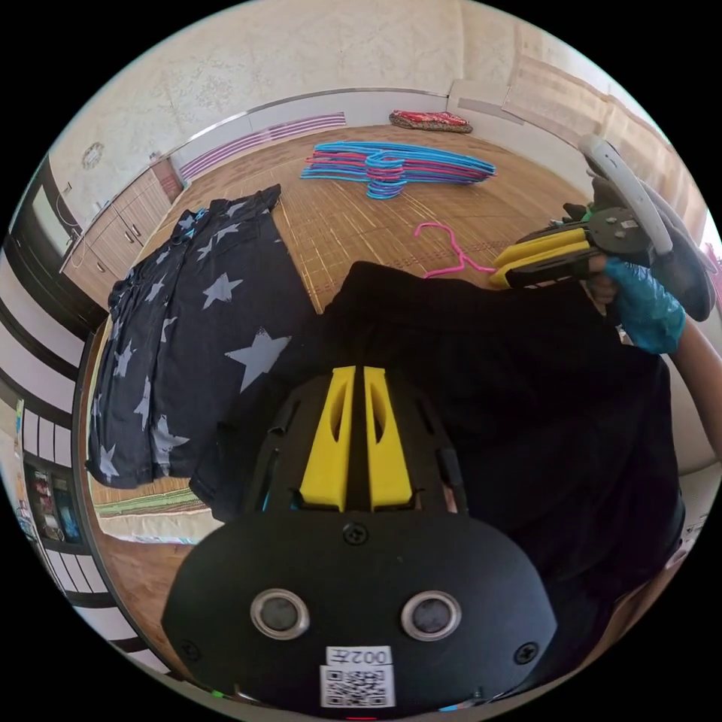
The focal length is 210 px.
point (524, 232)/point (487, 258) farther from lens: Point (524, 232)
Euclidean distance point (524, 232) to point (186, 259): 0.661 metres
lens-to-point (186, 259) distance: 0.305 metres
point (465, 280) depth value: 0.225 metres
